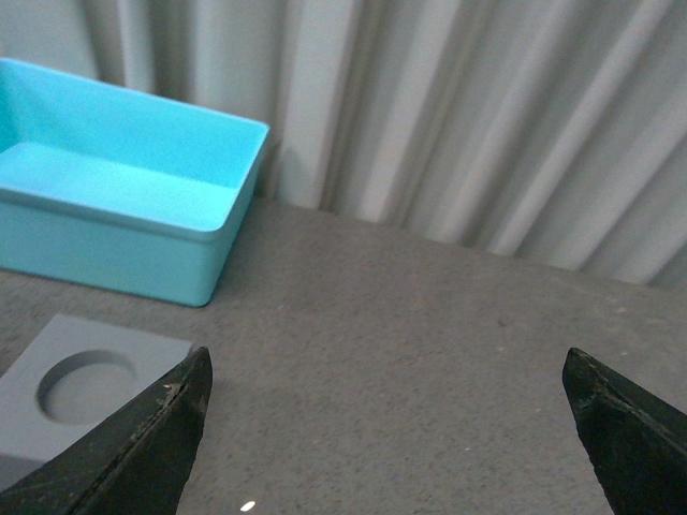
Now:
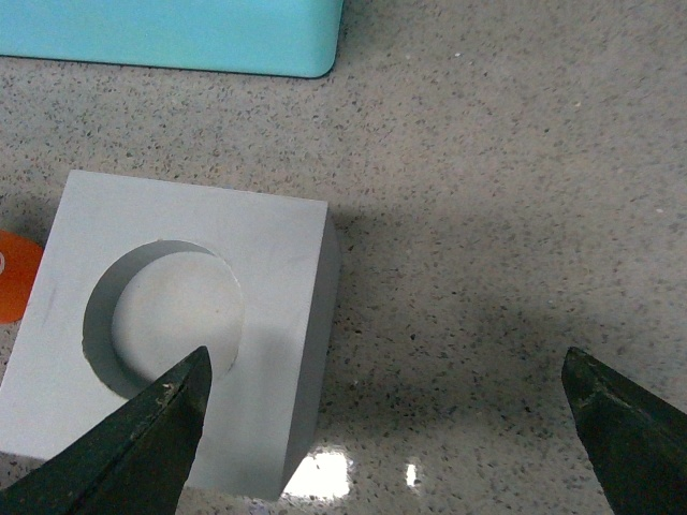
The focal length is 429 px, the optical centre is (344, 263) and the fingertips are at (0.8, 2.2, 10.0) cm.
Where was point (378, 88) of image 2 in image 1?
[232, 317]
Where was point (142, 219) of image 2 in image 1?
[89, 340]
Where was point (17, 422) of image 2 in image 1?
out of view
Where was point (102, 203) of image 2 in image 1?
[67, 331]
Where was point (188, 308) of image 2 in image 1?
[99, 392]
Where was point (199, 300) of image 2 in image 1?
[106, 388]
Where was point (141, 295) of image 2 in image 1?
[71, 383]
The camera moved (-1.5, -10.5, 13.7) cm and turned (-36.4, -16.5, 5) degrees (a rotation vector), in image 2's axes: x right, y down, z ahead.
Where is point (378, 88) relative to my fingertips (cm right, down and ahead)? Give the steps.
In image 1: (232, 317)
Lens distortion: small
With the camera's turn undone = (232, 317) rotated by (36.4, 16.5, -5) degrees = (349, 30)
Disparity in y = 30 - 88 = -58 px
Pixels from centre = 30 - 263 = -233 px
Depth = (focal length · move down - pixels from centre · move ahead) / disparity = (429 · (-10.5) - (-233) · 13.7) / (-58) = (-4504.5 - (-3192.1)) / (-58) = -1312.4 / (-58) = 22.6 cm
Right of the camera = (x - centre x) · depth / focal length = (378 - 344) · 22.6 / 429 = 1.8 cm
Down from the camera = (y - centre y) · depth / focal length = (88 - 263) · 22.6 / 429 = -9.2 cm
Offset = (right, down, depth) - fingertips = (1.8, -9.2, 22.6) - (0.8, 2.2, 10.0) = (1.0, -11.4, 12.6) cm
If I closed now, would that point be between the fingertips? no
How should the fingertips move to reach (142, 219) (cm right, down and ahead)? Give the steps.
In image 1: (89, 340)
Lens distortion: small
With the camera's turn undone = (89, 340) rotated by (36.4, 16.5, -5) degrees = (220, 75)
Disparity in y = 75 - 219 = -144 px
Pixels from centre = 75 - 263 = -188 px
Depth = (focal length · move down - pixels from centre · move ahead) / disparity = (429 · (-10.5) - (-188) · 13.7) / (-144) = (-4504.5 - (-2575.6)) / (-144) = -1928.9 / (-144) = 13.4 cm
Right of the camera = (x - centre x) · depth / focal length = (142 - 344) · 13.4 / 429 = -6.3 cm
Down from the camera = (y - centre y) · depth / focal length = (219 - 263) · 13.4 / 429 = -1.4 cm
Offset = (right, down, depth) - fingertips = (-6.3, -1.4, 13.4) - (0.8, 2.2, 10.0) = (-7.1, -3.6, 3.4) cm
If I closed now, would that point be between the fingertips? no
